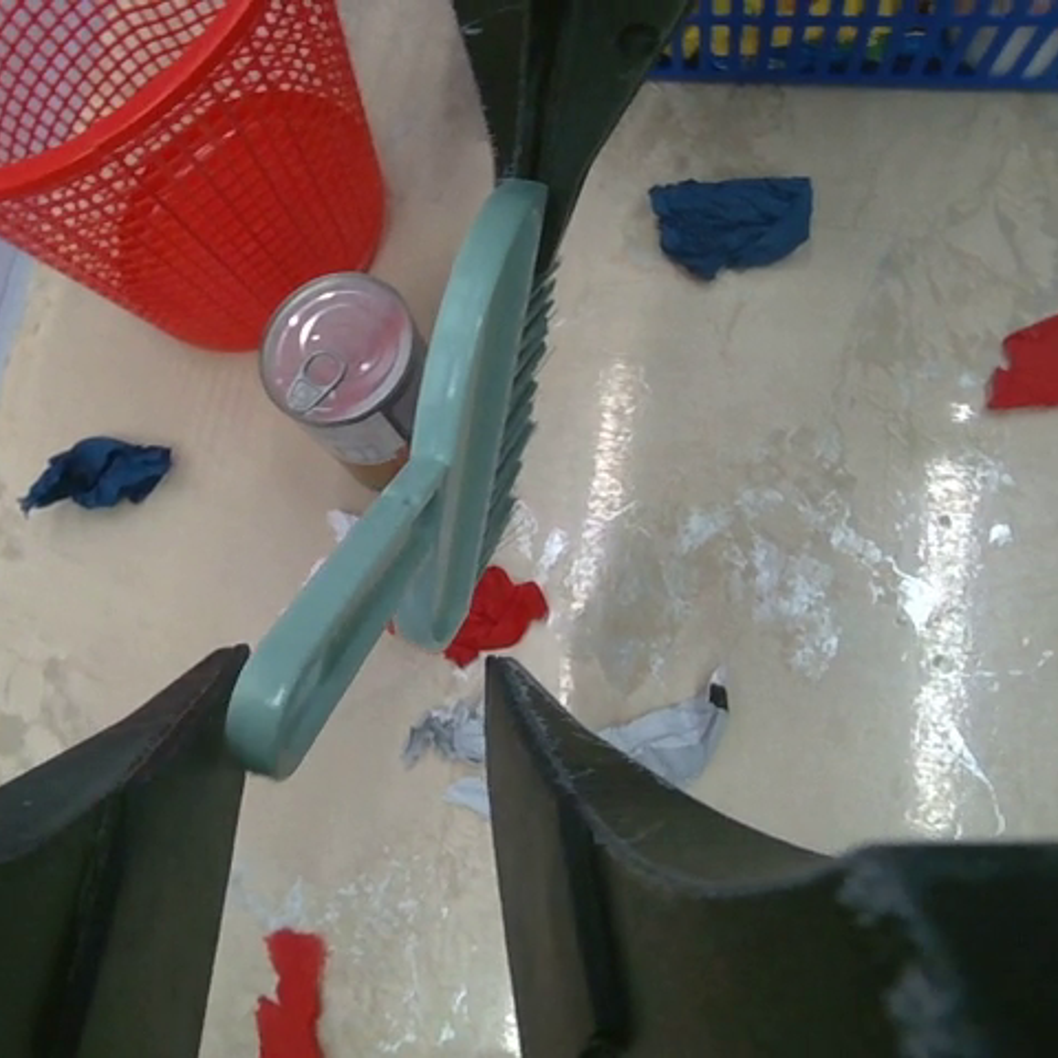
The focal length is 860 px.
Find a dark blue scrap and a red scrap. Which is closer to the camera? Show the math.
Dark blue scrap: pixel (719, 225), depth ≈ 44.8 cm
Red scrap: pixel (1056, 353), depth ≈ 40.1 cm
Depths: 40.1 < 44.8
Answer: red scrap
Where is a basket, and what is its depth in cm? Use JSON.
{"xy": [170, 153], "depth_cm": 34.3}
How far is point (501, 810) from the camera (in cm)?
12.1
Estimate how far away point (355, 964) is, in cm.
42.2
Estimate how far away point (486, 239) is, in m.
0.181
